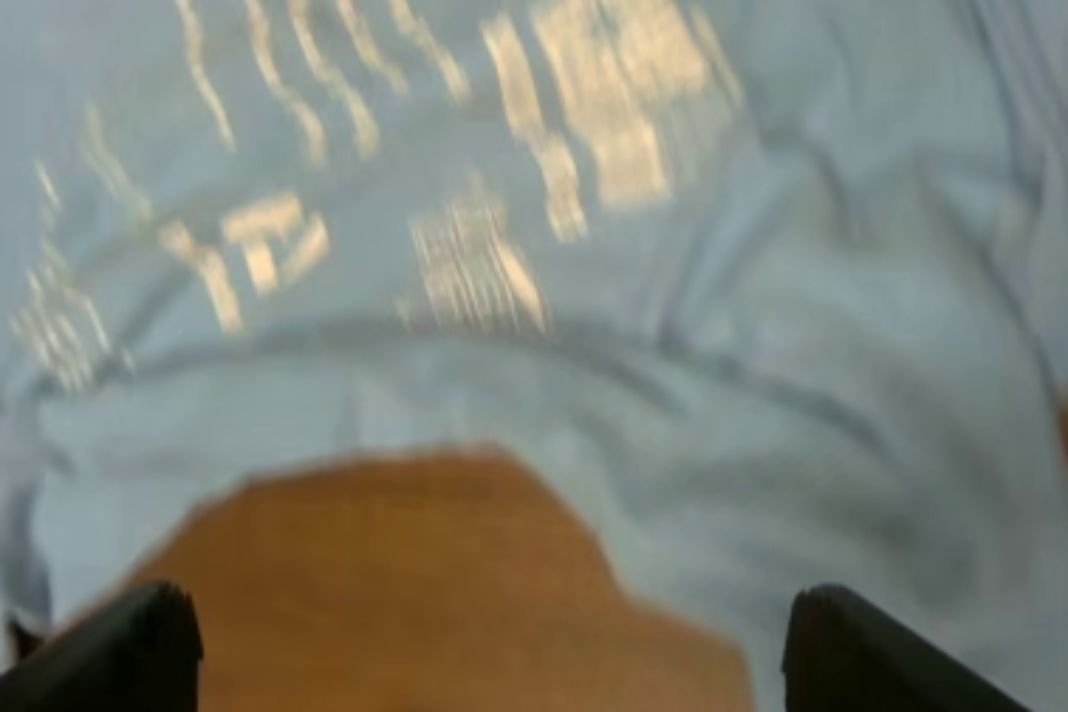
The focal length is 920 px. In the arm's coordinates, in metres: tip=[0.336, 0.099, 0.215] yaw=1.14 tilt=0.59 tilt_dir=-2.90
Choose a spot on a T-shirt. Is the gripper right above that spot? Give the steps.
T-shirt: at (512, 128)
Going straight down, the gripper lands at: (744, 422)
Offset right in the picture: about -0.086 m
Offset up in the picture: about 0.101 m
Picture right, in the arm's axes = (cos(yaw), sin(yaw)) = (cos(1.14), sin(1.14)) = (0.418, 0.909)
Picture up, in the arm's axes = (-sin(yaw), cos(yaw)) = (-0.909, 0.418)
Move = offset right * picture right + offset up * picture up = -0.086 * (0.418, 0.909) + 0.101 * (-0.909, 0.418) = (-0.128, -0.036) m
Target = tip + move = (0.336, 0.099) + (-0.128, -0.036) = (0.208, 0.063) m
Length of the move = sqrt((-0.128)^2 + (-0.036)^2) = 0.133 m
Lined up (within 0.02 m)? 0.133 >= 0.02, so no
